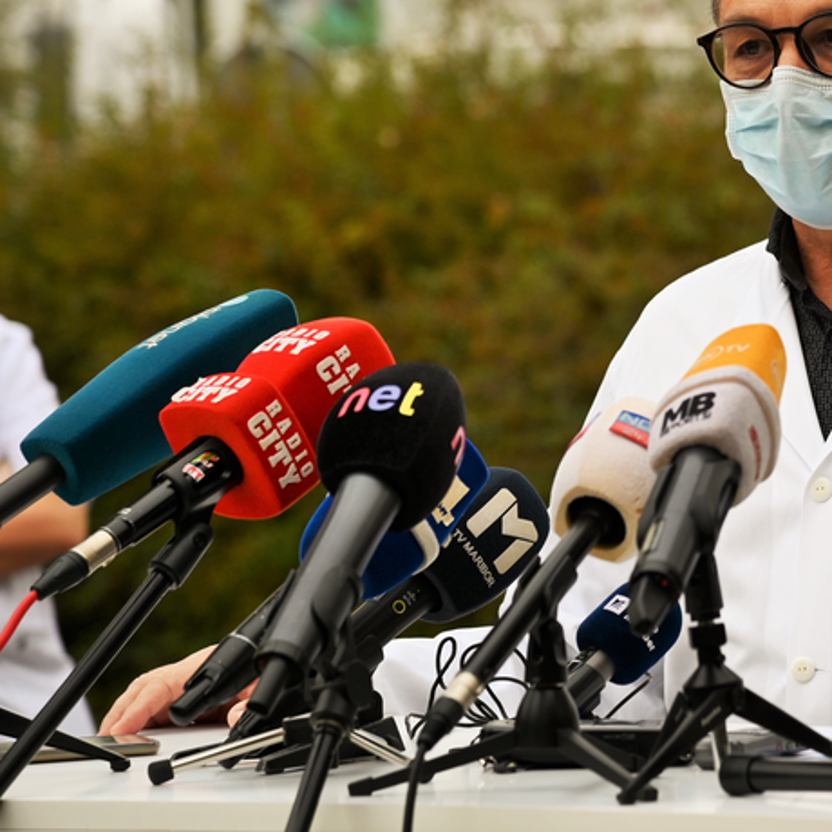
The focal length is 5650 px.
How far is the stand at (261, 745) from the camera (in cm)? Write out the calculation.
Edges: (148, 764), (400, 741)
Real span ~ 16.2 cm
Span in the image = sqrt((400 - 148)**2 + (764 - 741)**2) = 253 px
Distance from the camera = focal length * real span / span in the image = 5650 * 16.2 / 253 = 361.8 cm
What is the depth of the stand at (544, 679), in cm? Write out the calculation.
Edges: (577, 537), (354, 796)
Real span ~ 21.4 cm
Span in the image = sqrt((577 - 354)**2 + (796 - 537)**2) = 342 px
Distance from the camera = focal length * real span / span in the image = 5650 * 21.4 / 342 = 353.5 cm
